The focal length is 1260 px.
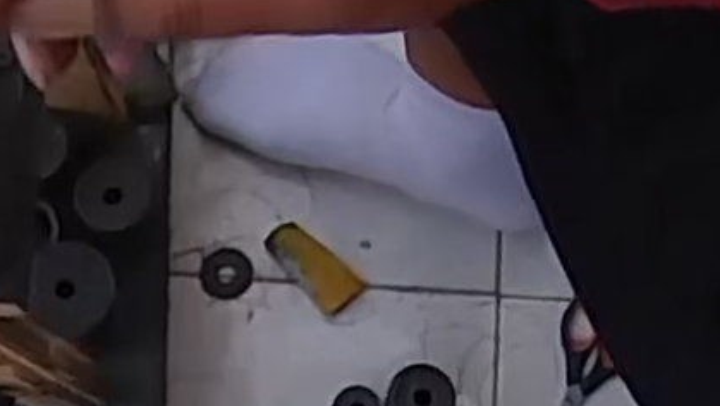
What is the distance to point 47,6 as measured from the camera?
29.2 cm

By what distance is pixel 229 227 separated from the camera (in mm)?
872

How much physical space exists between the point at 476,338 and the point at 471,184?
119 mm

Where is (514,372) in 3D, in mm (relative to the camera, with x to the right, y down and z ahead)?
(105, 114, 851)

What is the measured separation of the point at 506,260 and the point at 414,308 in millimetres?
71

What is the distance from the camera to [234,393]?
2.806 feet

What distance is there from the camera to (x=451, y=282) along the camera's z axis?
2.849 ft

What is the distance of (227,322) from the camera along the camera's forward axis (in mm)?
864

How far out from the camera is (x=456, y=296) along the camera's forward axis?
2.841 feet

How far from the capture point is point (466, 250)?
0.870m

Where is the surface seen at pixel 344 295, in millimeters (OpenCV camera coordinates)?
(-10, 63, 864)

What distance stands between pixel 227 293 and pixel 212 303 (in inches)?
0.49

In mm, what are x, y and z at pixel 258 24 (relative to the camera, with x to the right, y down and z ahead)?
(-24, -43, 305)

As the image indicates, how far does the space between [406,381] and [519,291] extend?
0.112m

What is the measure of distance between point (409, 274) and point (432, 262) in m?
0.018

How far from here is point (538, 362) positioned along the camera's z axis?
0.852m

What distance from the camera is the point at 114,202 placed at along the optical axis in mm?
764

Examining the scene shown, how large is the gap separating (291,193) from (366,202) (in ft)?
0.172
